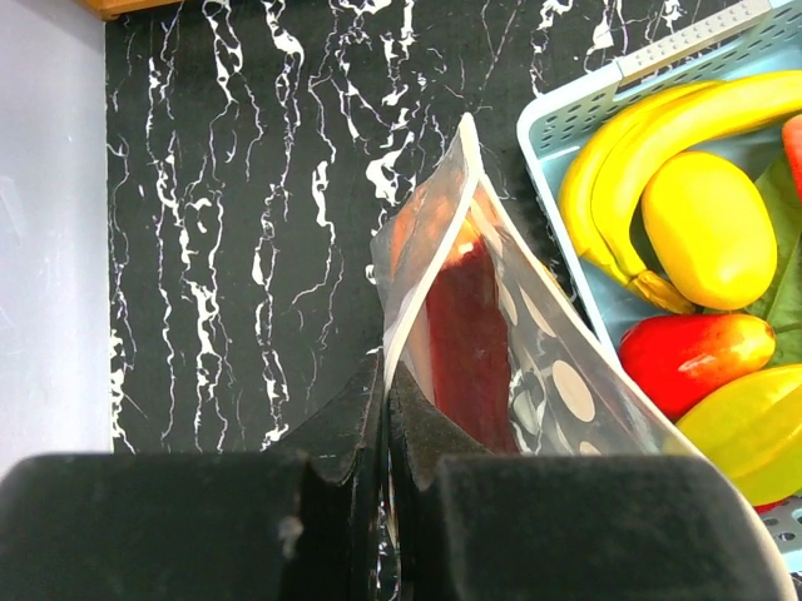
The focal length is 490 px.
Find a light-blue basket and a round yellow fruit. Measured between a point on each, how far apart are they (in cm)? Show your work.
Light-blue basket: pixel (758, 31), depth ~ 28.2 cm
Round yellow fruit: pixel (706, 218), depth ~ 27.0 cm
Gap in the image plane ~ 11.7 cm
Depth gap = 28.2 - 27.0 = 1.2 cm
Straight-line distance = sqrt(gap in the image plane**2 + depth gap**2) = sqrt(11.7**2 + 1.2**2) = 11.8 cm
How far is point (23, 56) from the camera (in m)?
0.392
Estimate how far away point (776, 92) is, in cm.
27.2
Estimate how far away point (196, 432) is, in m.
0.429
